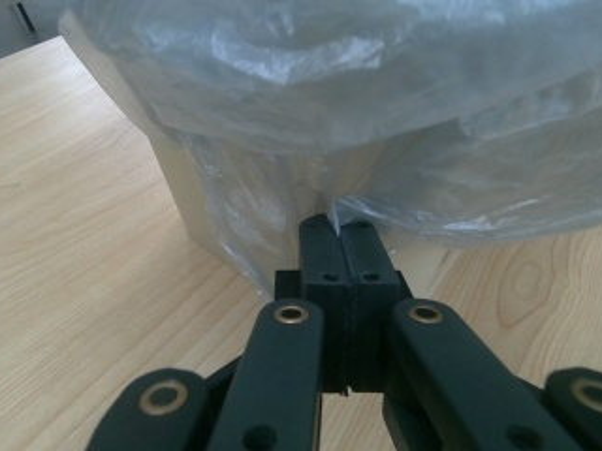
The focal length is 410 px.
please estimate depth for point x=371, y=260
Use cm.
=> Its depth is about 8.9 cm.
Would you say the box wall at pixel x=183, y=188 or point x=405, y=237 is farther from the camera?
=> The box wall at pixel x=183, y=188 is more distant.
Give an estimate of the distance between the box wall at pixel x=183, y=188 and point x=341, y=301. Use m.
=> The distance is about 0.132 m.
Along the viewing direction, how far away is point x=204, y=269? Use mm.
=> Maybe 213 mm.
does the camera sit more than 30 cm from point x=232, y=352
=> no
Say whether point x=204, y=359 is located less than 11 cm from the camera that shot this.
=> no
